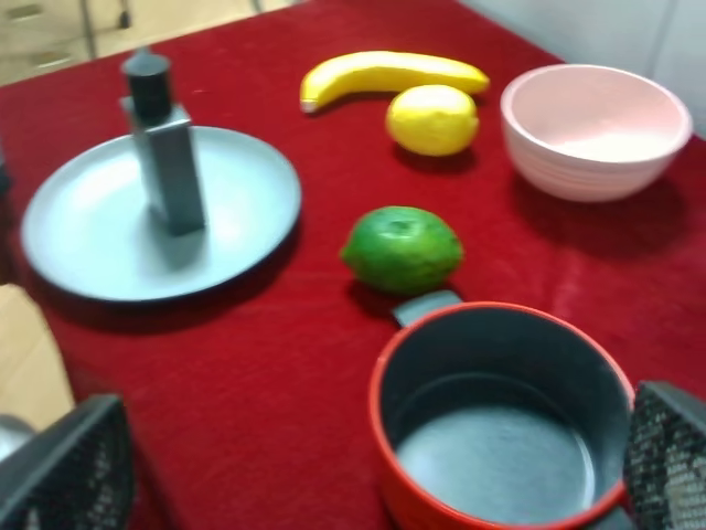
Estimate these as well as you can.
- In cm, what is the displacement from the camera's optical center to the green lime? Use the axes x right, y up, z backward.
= (3.4, 1.2, -47.4)
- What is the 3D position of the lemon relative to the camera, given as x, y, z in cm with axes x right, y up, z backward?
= (7.0, 13.4, -60.5)
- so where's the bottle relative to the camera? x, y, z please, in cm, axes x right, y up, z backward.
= (-13.6, 8.1, -48.9)
